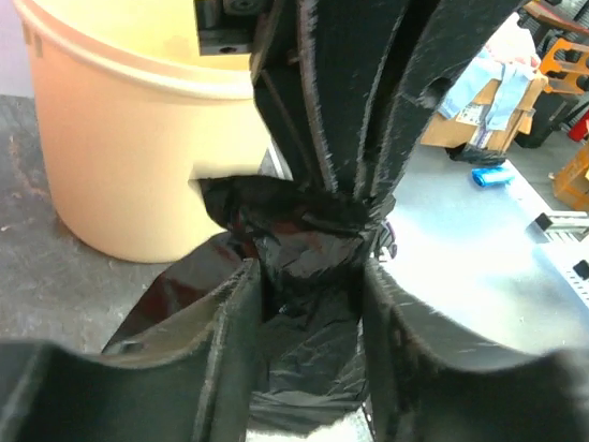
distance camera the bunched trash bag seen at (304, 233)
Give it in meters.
It's roughly 0.135 meters from the lens.
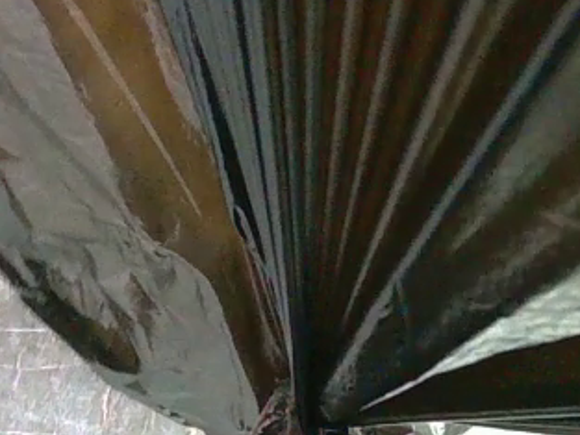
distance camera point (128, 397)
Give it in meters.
It's roughly 0.190 meters from the lens.
